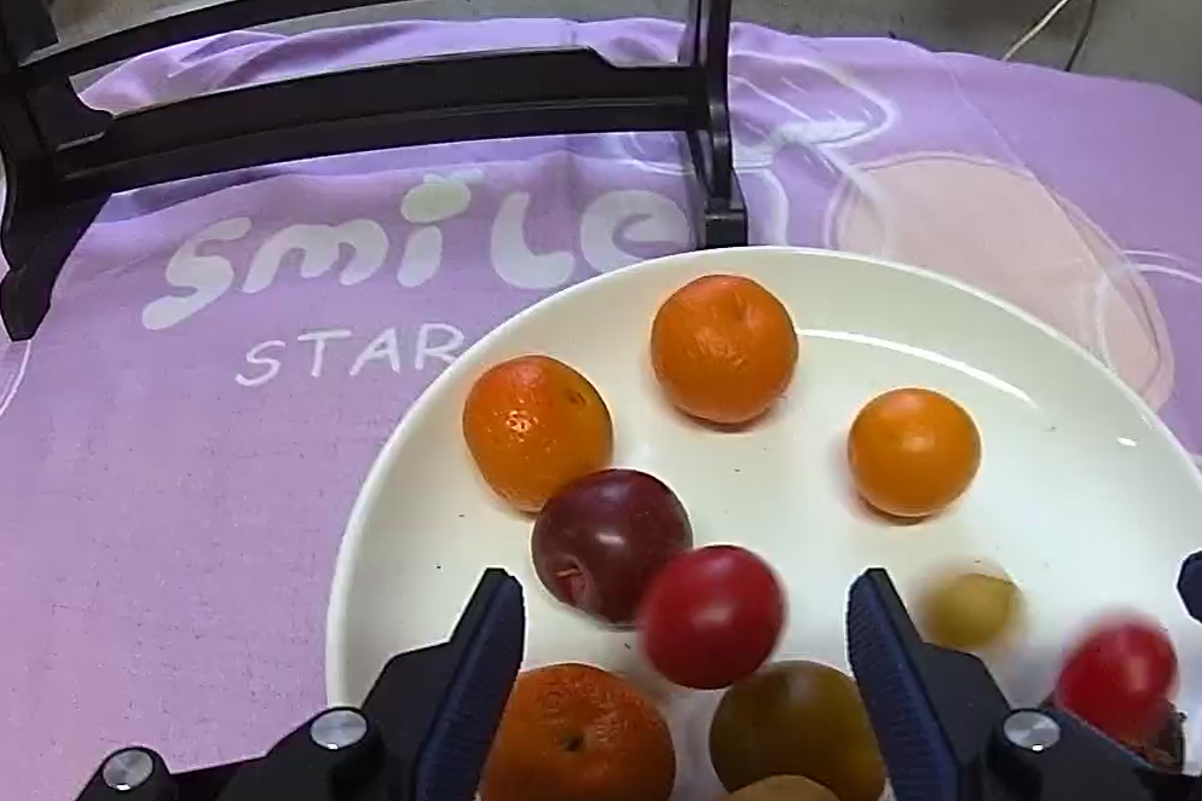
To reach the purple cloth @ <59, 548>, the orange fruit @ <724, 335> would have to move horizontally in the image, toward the left.
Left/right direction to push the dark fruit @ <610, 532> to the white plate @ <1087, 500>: right.
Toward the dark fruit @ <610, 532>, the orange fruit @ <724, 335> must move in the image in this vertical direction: down.
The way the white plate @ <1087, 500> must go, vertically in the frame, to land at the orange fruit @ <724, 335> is up.
